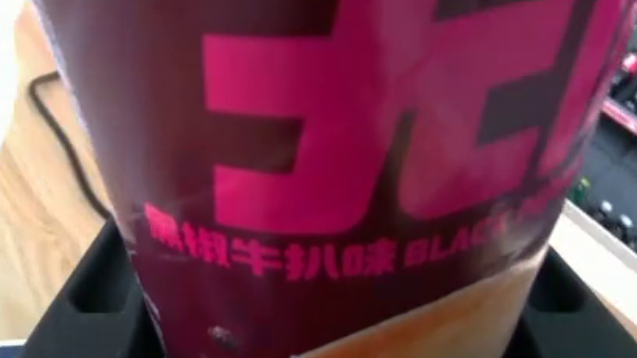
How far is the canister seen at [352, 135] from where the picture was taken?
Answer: The range from the camera to the canister seen at [352, 135] is 45 mm.
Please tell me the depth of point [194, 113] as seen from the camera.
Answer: Relative to the camera, point [194, 113] sits at a depth of 45 mm.
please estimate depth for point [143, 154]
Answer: Point [143, 154] lies at roughly 50 mm from the camera.
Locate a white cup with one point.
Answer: I don't see any white cup in this image.
